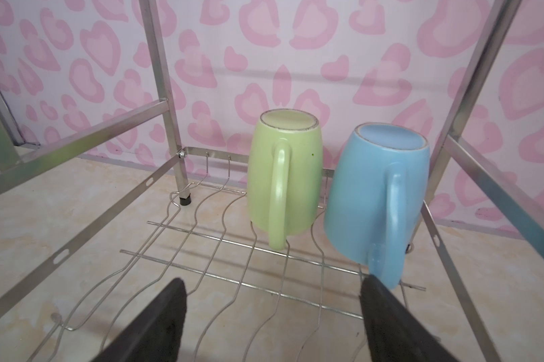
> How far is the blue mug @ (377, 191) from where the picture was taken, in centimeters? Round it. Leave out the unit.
18
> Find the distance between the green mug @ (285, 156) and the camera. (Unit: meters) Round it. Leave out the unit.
0.19
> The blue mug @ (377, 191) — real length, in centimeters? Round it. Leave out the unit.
12
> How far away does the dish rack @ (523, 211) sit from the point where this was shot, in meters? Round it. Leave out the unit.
0.13
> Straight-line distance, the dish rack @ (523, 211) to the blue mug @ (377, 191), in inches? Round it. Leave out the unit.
3
